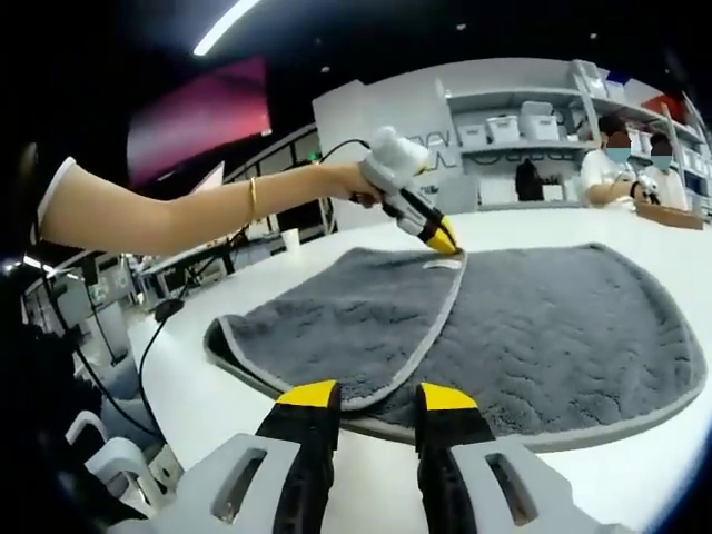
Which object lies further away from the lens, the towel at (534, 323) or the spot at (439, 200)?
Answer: The spot at (439, 200).
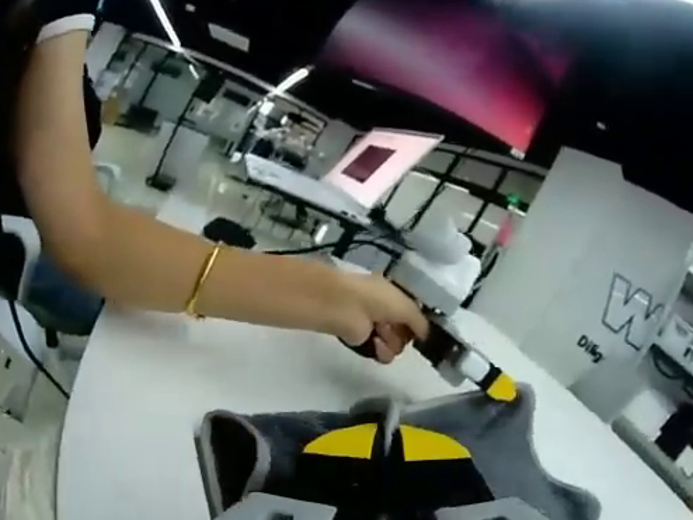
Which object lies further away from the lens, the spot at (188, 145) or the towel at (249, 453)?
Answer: The spot at (188, 145).
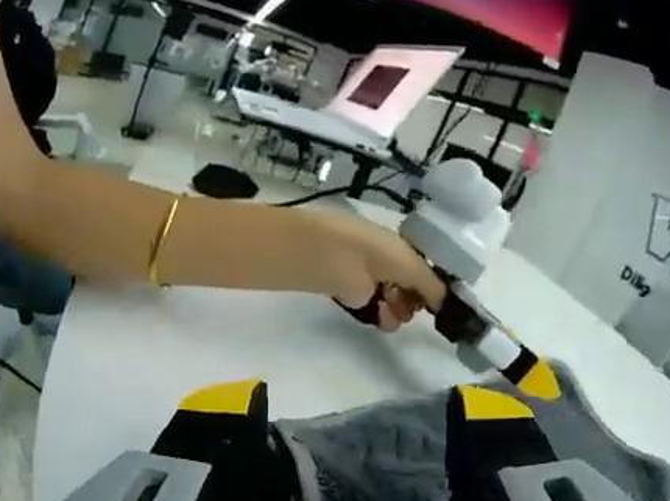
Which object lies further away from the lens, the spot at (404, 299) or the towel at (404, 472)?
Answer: The spot at (404, 299).
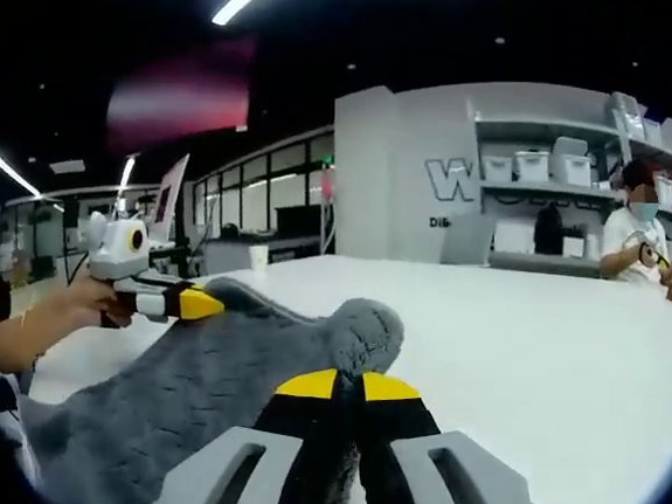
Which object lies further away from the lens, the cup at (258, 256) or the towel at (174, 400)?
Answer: The cup.
